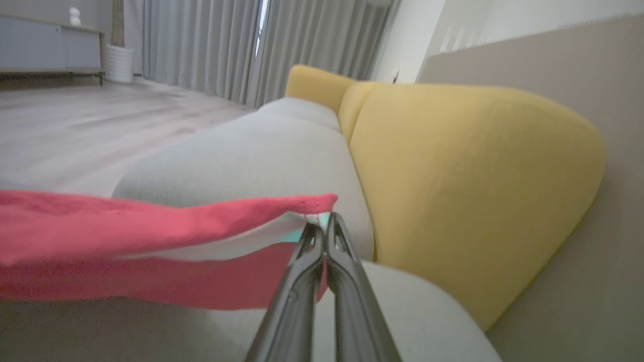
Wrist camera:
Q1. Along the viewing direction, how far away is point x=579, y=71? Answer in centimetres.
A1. about 53.3 cm

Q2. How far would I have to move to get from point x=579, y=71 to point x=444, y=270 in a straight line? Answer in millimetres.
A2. about 561 mm

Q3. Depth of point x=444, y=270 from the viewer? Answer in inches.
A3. about 19.1 in

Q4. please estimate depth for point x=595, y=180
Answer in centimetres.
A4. about 40.3 cm

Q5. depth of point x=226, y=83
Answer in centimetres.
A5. about 335.8 cm

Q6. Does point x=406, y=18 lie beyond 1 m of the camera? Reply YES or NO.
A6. YES

